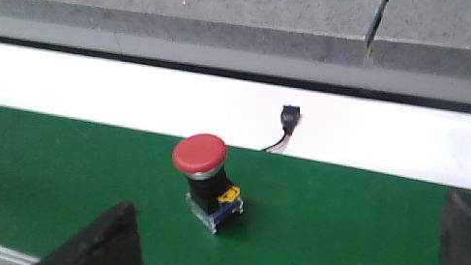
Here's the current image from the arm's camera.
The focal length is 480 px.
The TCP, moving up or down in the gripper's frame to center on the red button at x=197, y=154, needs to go 3 in down.
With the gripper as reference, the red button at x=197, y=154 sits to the left.
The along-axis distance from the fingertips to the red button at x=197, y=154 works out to 7 in.
